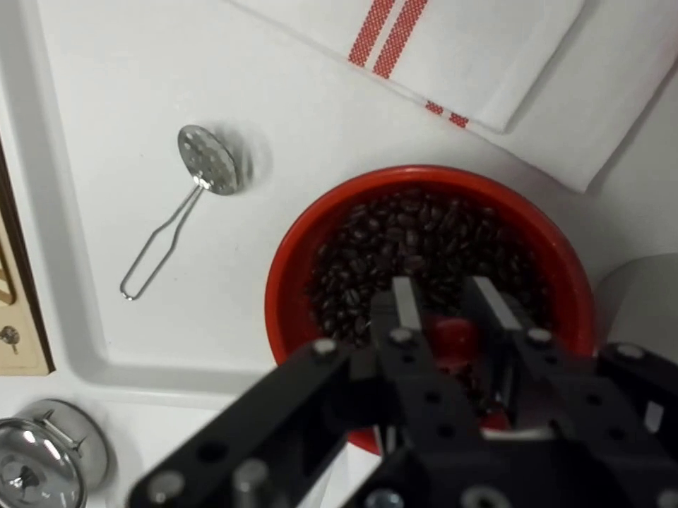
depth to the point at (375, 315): 5.8 in.
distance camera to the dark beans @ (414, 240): 9.9 in.
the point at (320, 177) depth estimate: 12.2 in.
